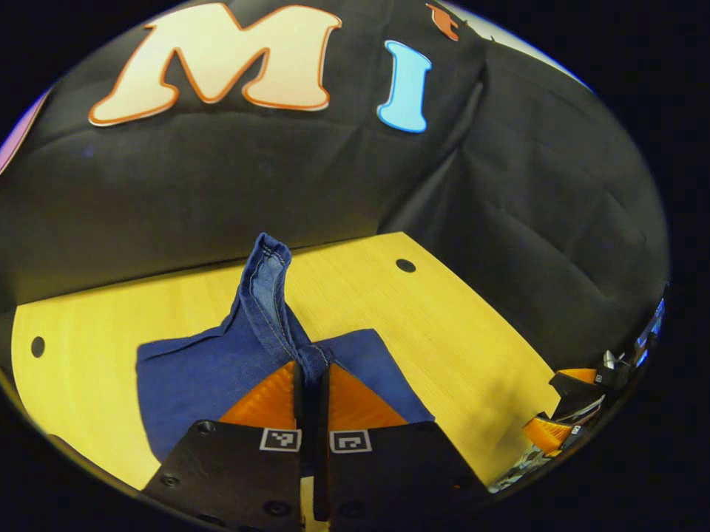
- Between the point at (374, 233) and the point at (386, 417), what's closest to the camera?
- Pretty sure it's the point at (386, 417).
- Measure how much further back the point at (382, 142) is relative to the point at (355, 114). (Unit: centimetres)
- The point at (382, 142) is farther by 8.7 cm.
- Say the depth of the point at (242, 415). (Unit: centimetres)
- Estimated at 6.9 cm.
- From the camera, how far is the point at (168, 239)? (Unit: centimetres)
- Approximately 29.4 cm.
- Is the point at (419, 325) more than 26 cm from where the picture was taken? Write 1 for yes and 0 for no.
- 1
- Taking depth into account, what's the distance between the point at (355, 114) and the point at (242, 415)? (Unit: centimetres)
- I get 45.0 cm.
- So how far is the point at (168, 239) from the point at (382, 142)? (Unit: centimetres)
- They're about 44.6 cm apart.
